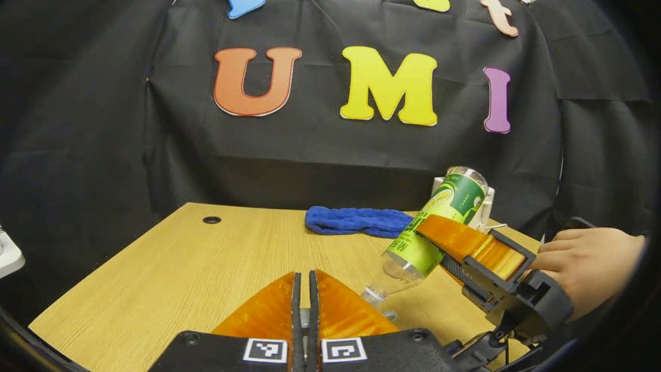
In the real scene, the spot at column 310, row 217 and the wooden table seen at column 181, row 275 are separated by 0.371 m, point to point.
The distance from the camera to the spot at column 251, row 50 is 0.693 m.
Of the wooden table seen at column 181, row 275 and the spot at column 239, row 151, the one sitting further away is the spot at column 239, row 151.
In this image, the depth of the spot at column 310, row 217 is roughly 0.638 m.
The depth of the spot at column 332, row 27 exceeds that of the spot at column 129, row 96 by 0.135 m.
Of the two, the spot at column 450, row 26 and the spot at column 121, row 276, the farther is the spot at column 450, row 26.
